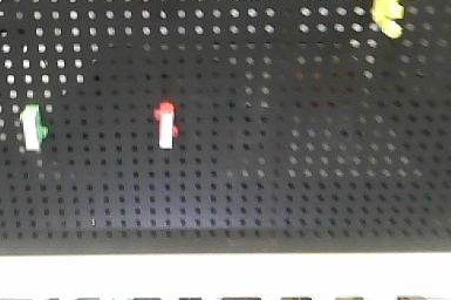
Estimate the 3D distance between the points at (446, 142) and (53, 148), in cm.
39.4
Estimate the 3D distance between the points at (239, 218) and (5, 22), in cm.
31.4
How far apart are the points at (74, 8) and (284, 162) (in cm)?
25.8
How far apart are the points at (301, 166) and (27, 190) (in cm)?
28.5
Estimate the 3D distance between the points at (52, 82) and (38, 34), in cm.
4.9
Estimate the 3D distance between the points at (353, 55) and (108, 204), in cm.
29.3
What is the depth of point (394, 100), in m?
0.559
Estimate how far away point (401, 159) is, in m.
0.594
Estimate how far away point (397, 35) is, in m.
0.533
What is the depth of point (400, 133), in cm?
57.6
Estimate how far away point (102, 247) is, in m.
0.642
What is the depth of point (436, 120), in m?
0.568
